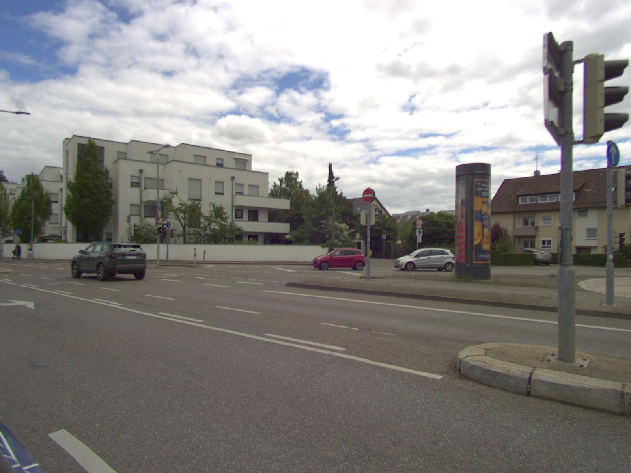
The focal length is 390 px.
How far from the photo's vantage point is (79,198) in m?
37.5

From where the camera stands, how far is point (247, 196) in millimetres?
46009

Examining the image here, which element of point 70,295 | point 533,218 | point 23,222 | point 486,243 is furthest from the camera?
point 533,218

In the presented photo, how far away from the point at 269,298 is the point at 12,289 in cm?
905

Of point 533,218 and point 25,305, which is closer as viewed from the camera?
point 25,305

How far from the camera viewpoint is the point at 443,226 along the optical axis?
38.3 meters

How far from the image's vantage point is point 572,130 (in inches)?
163

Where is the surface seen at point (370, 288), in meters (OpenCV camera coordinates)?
(1.82, 1.66, 12.97)

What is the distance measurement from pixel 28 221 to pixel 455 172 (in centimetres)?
5099

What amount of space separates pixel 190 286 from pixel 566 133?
526 inches

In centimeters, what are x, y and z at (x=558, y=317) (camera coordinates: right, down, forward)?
(535, 173, 874)

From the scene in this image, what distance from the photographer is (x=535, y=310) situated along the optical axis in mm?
9519

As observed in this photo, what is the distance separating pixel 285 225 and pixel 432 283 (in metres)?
34.2

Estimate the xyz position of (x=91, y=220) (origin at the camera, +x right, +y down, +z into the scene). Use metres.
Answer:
(-21.77, -1.55, 37.99)

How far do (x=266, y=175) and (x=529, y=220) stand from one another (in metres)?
33.4

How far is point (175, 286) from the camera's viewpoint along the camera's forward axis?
48.6 feet

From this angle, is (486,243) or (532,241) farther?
(532,241)

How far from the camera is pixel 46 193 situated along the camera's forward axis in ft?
179

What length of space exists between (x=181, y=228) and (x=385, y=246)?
2603 cm

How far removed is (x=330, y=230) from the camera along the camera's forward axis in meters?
37.8

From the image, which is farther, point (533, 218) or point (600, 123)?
point (533, 218)

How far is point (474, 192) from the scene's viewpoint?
16.4m

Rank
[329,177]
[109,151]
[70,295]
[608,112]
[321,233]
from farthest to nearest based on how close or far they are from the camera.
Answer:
[329,177] → [109,151] → [321,233] → [70,295] → [608,112]
